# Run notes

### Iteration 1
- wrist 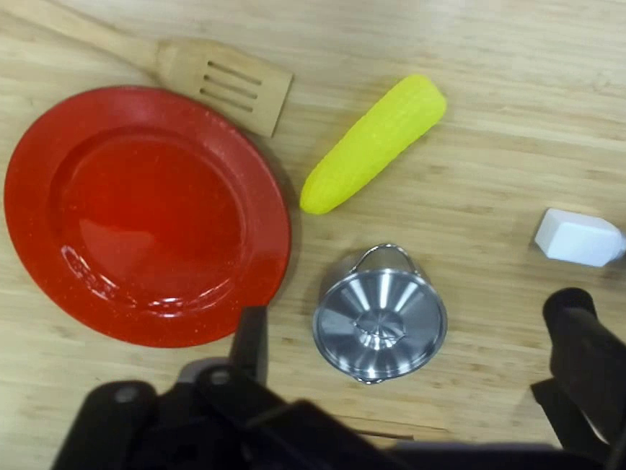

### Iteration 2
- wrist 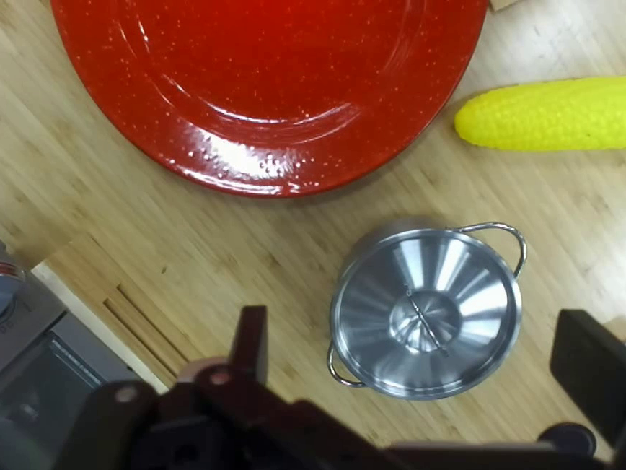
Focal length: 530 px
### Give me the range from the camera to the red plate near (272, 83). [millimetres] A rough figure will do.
Somewhere near 340 mm.

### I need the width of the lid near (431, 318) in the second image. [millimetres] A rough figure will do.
I'd say 119 mm.

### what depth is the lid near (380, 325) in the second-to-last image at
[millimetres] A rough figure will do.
Roughly 476 mm from the viewpoint.

